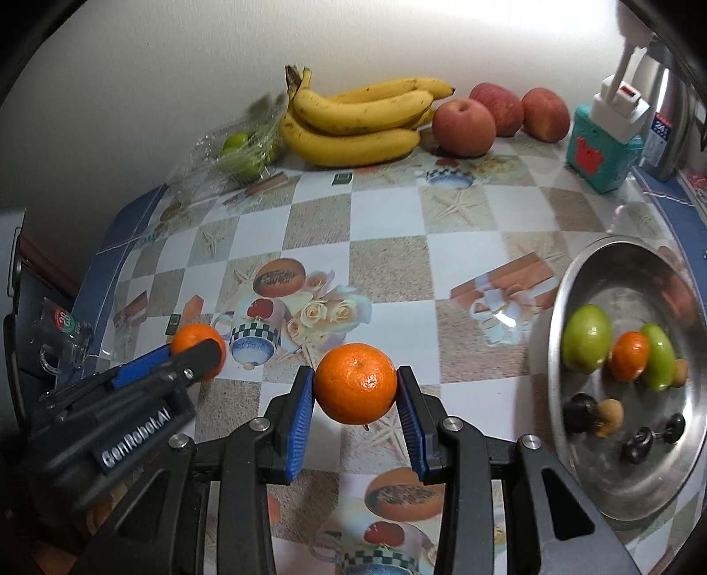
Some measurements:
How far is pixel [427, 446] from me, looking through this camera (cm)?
6.7 cm
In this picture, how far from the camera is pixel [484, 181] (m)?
0.233 m
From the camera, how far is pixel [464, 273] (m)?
0.197 m
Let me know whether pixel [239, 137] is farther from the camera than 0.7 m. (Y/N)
N
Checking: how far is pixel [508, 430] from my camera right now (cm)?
14.2 cm
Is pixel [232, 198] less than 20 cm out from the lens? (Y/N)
N
